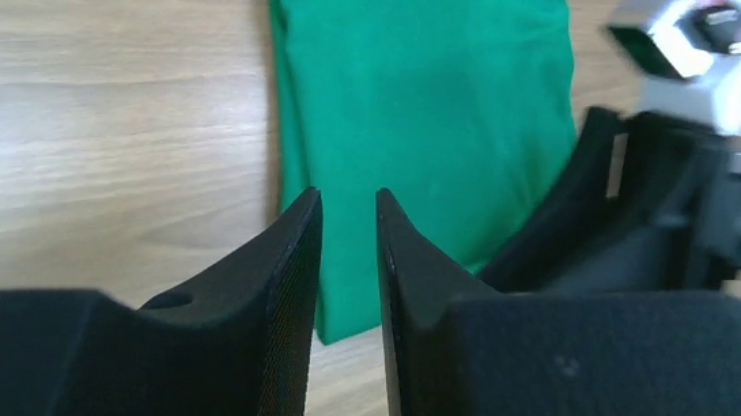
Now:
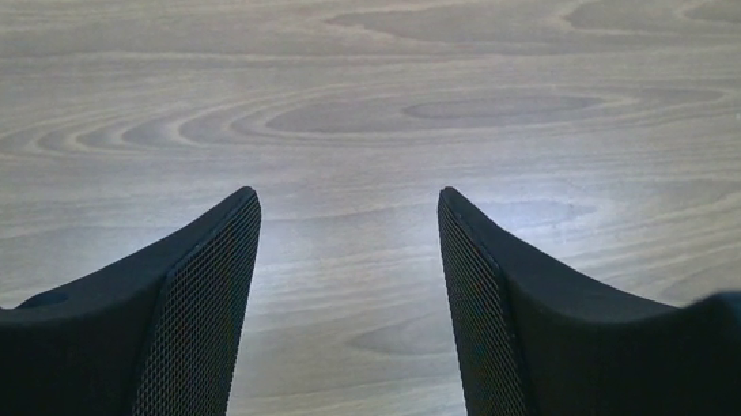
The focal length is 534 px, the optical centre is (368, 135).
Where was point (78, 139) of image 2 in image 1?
out of view
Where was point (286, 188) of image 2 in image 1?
[57, 41]
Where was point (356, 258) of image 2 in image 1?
[155, 137]
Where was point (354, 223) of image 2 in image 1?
[152, 93]
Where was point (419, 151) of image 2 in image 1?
[239, 11]
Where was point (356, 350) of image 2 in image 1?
[153, 245]
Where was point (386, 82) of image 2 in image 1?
out of view
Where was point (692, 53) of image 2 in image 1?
out of view
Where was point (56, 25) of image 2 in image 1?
out of view
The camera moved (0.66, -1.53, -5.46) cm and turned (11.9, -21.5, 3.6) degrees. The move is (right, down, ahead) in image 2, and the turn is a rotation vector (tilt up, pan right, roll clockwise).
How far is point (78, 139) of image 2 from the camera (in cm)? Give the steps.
Same point in image 1: out of view, so can't triangulate
Depth by eye ≈ 33.9 cm
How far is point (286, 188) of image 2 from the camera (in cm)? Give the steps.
Same point in image 1: (57, 41)
Lens distortion: small
Corrected for the turn = (57, 41) rotated by (-11.9, 21.5, -3.6) degrees = (287, 170)
Parallax in y = 170 - 188 = -18 px
Pixels from centre = 170 - 135 = 35 px
Depth = (focal length × move down - pixels from centre × move ahead) / parallax = (534 × (-1.53) - 35 × (-5.46)) / (-18) = (-817.02 - (-191.1)) / (-18) = -625.92 / (-18) = 34.8 cm
